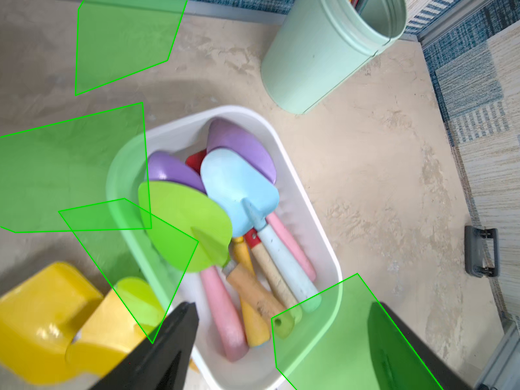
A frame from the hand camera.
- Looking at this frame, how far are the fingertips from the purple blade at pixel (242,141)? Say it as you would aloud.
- Seventeen centimetres.
